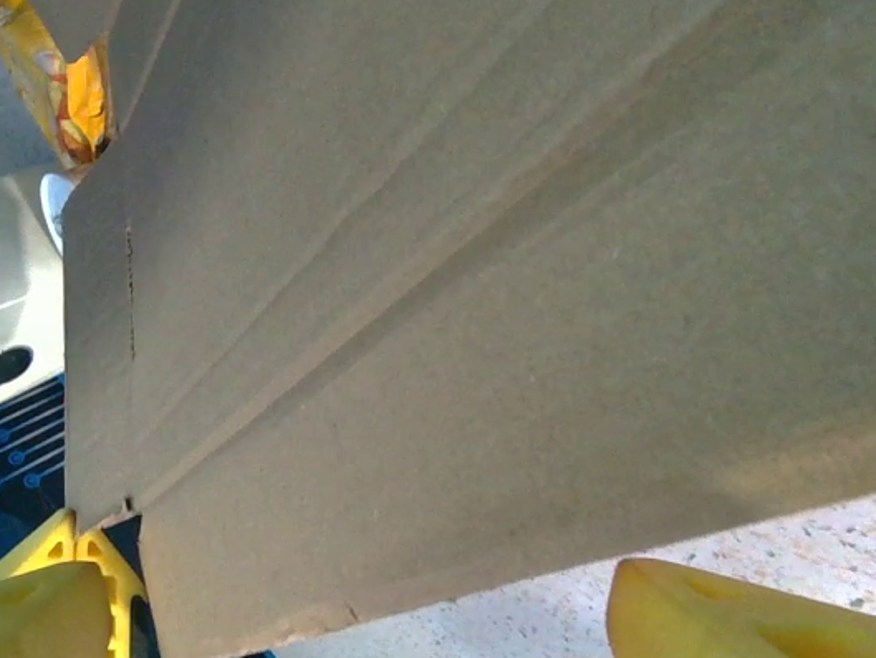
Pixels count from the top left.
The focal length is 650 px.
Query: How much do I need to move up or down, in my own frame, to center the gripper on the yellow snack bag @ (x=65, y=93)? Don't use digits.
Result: up four centimetres
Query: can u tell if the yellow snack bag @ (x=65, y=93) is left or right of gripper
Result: left
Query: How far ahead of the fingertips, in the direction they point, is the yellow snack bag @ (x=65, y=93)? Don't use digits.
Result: thirty-five centimetres
